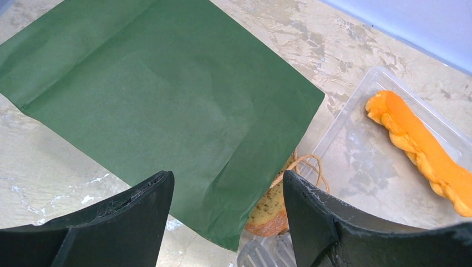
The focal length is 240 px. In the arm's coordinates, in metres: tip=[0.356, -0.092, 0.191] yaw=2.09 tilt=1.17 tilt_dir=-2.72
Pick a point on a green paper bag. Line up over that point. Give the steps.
Green paper bag: pixel (143, 75)
Going straight down, the gripper lands at: (214, 186)
Offset right in the picture: about -0.072 m
Offset up in the picture: about 0.102 m
Picture right, in the arm's axes = (cos(yaw), sin(yaw)) = (cos(2.09), sin(2.09)) = (-0.496, 0.868)
Picture up, in the arm's axes = (-sin(yaw), cos(yaw)) = (-0.868, -0.496)
Move = offset right * picture right + offset up * picture up = -0.072 * (-0.496, 0.868) + 0.102 * (-0.868, -0.496) = (-0.053, -0.113) m
New position = tip + move = (0.356, -0.092) + (-0.053, -0.113) = (0.303, -0.205) m
Distance to move = sqrt((-0.053)^2 + (-0.113)^2) = 0.125 m
Lined up already (within 0.02 m)? 0.125 >= 0.02, so no
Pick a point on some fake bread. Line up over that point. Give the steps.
Fake bread: pixel (450, 177)
Going straight down, the gripper lands at: (214, 186)
Offset right in the picture: about 0.360 m
Offset up in the picture: about 0.029 m
Picture right, in the arm's axes = (cos(yaw), sin(yaw)) = (cos(2.09), sin(2.09)) = (-0.496, 0.868)
Picture up, in the arm's axes = (-sin(yaw), cos(yaw)) = (-0.868, -0.496)
Move = offset right * picture right + offset up * picture up = 0.360 * (-0.496, 0.868) + 0.029 * (-0.868, -0.496) = (-0.204, 0.298) m
New position = tip + move = (0.356, -0.092) + (-0.204, 0.298) = (0.152, 0.206) m
Distance to move = sqrt((-0.204)^2 + 0.298^2) = 0.361 m
Lined up already (within 0.02 m)? 0.361 >= 0.02, so no
